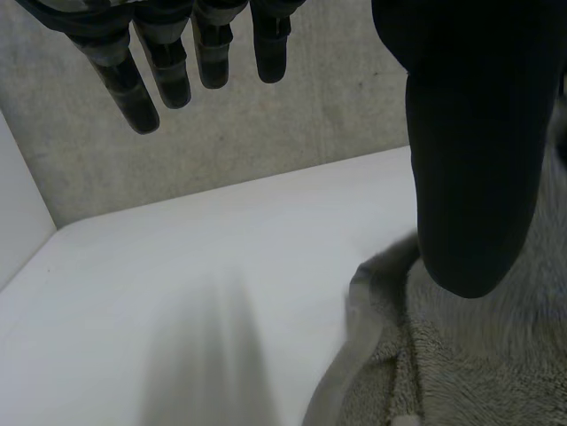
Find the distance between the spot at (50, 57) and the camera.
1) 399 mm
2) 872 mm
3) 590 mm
3
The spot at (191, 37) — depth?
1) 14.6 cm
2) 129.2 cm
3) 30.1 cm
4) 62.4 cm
4
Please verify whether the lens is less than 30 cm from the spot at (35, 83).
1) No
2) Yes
1
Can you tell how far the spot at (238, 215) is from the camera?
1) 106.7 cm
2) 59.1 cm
2
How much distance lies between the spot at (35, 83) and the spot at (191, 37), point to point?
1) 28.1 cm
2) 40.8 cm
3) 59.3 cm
1
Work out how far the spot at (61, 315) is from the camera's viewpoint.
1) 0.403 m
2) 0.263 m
1
